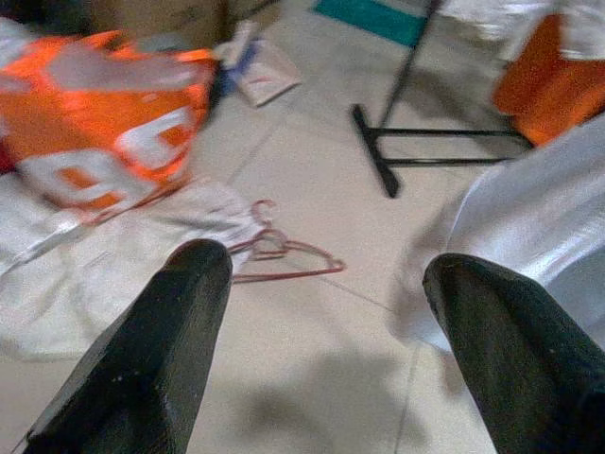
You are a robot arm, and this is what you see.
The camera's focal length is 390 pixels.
The range from the camera to pixel x=280, y=99 is 1.23 m.
The z-distance from the camera to pixel x=51, y=147 is 0.66 m.
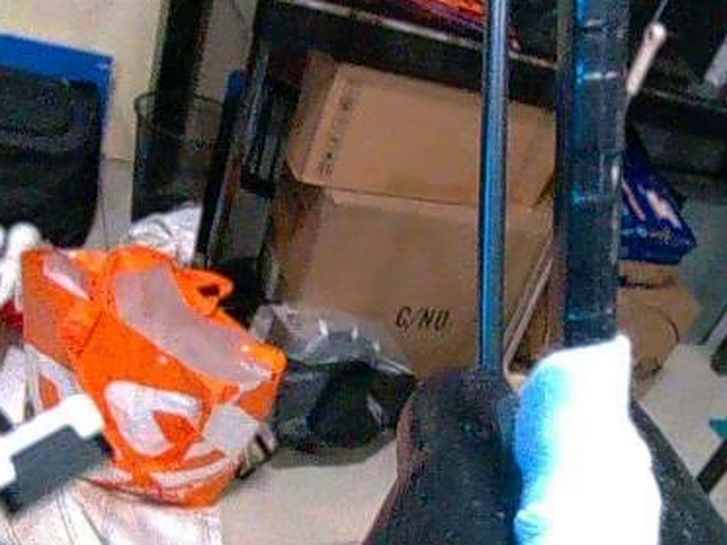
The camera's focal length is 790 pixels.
The range from the camera to pixel x=171, y=270 is 1.13 m.
The z-distance from the camera to pixel x=237, y=499 is 1.20 m.
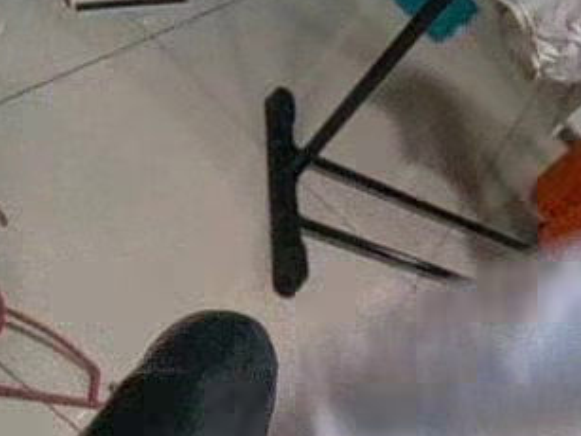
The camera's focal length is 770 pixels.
The range from the camera to pixel x=16, y=272 is 0.87 m.
The z-distance from the camera to pixel x=120, y=416 is 0.07 m.
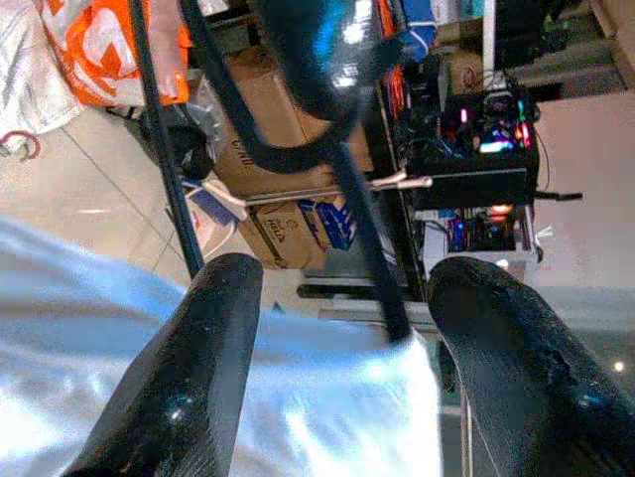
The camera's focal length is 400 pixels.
The range from the camera to pixel x=532, y=359 is 0.06 m.
The z-distance from the camera to pixel x=490, y=264 is 0.10 m.
